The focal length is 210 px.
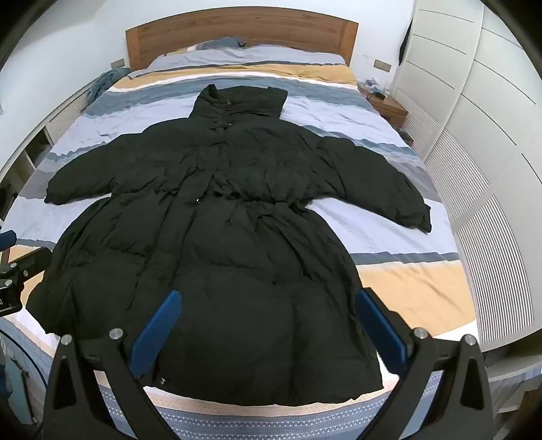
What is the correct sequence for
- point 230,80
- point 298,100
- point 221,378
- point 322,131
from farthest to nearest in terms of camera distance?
point 230,80, point 298,100, point 322,131, point 221,378

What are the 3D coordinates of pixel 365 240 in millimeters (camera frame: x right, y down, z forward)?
(181, 21, 359)

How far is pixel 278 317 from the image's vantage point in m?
0.232

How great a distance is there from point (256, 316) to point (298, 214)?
0.186 m

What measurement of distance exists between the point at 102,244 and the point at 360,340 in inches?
16.26

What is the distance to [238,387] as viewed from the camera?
172mm

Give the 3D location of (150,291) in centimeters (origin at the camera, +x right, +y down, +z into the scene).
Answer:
(-14.5, 7.8, 22.2)

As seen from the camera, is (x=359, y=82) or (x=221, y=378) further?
(x=359, y=82)

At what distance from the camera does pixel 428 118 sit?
0.963 metres

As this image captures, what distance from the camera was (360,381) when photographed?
0.571 ft

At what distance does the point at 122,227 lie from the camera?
278 millimetres

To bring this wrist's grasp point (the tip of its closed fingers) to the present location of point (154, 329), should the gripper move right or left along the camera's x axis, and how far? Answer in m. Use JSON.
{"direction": "left", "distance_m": 0.052}

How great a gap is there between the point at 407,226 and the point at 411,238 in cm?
2.8

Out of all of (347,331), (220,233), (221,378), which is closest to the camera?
(221,378)

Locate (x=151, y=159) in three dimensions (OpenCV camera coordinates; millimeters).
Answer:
(-269, -160, 415)

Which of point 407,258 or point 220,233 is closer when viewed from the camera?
point 220,233

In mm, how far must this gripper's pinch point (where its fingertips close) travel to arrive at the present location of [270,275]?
144

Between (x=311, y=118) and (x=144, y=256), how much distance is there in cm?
64.2

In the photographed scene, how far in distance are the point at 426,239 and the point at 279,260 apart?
36.4 cm

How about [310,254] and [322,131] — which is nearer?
[310,254]

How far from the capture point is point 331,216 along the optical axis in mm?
379

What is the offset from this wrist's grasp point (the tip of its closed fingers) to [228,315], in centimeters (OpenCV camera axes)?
(-4.6, 6.2, 9.1)

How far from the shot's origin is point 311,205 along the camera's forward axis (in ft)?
1.270

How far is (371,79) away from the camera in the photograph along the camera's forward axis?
48.03 inches

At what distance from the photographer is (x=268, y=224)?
0.326 meters

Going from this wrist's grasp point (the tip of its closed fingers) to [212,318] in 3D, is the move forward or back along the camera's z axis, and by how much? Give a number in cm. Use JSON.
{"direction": "forward", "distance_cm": 8.5}

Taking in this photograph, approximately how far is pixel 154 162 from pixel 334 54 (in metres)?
1.399
